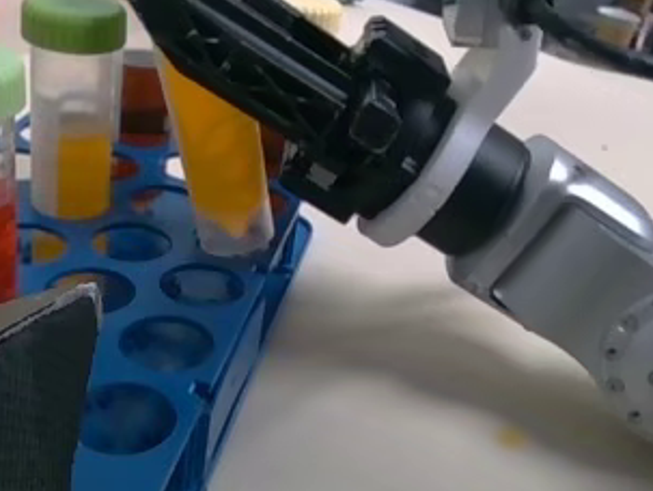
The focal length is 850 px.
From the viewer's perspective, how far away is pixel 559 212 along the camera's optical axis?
0.275m

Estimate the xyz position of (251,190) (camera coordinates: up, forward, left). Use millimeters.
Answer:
(18, 283, 25)

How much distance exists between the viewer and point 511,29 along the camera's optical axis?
0.816ft

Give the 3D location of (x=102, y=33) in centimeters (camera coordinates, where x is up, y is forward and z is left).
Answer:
(6.7, 26.5, 7.0)

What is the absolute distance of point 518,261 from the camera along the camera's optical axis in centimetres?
28.5

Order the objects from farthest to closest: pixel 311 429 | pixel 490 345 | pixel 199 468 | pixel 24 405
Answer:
pixel 490 345 → pixel 311 429 → pixel 199 468 → pixel 24 405

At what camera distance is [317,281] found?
36.3 centimetres

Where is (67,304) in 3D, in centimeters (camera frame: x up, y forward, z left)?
(-0.6, 9.0, 2.7)

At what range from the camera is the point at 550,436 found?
0.295 m

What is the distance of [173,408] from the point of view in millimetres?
218

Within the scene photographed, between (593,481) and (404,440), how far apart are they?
0.206 ft

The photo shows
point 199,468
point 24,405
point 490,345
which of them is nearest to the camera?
point 24,405

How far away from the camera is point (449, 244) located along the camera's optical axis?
0.288 meters

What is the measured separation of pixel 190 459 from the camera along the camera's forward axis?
0.766 ft

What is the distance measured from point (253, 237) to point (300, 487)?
0.279 ft

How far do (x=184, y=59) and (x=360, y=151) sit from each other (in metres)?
0.059

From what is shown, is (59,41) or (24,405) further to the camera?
(59,41)

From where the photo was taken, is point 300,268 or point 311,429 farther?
point 300,268

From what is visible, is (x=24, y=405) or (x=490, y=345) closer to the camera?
(x=24, y=405)

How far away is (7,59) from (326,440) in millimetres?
151

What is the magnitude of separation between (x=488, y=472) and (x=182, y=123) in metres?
0.150

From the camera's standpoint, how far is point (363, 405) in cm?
29.5

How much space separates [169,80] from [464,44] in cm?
9.4
